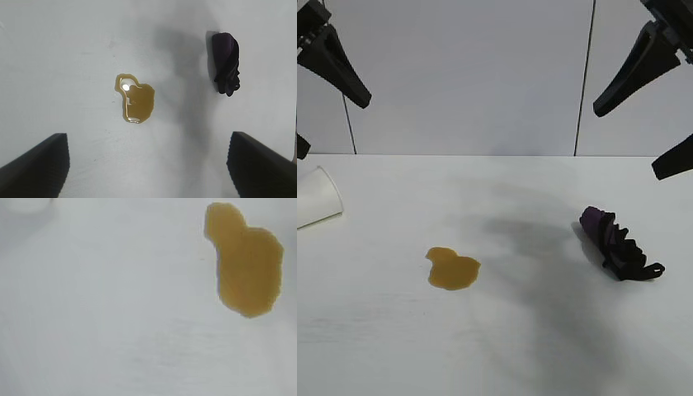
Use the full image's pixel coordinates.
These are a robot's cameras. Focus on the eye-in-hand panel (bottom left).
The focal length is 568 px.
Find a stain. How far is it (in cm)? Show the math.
Position in the image: (246, 259)
Opposite edges: (235, 205), (261, 315)
Size in the image = √((261 - 235)² + (315 - 205)²) = 113 px
Actual size ≈ 7.0 cm
Distance from the camera = focal length × actual size / size in the image = 568 × 7.0 / 113 = 35.2 cm
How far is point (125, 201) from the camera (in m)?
0.421
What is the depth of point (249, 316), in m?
0.361
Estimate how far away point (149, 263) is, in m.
0.415
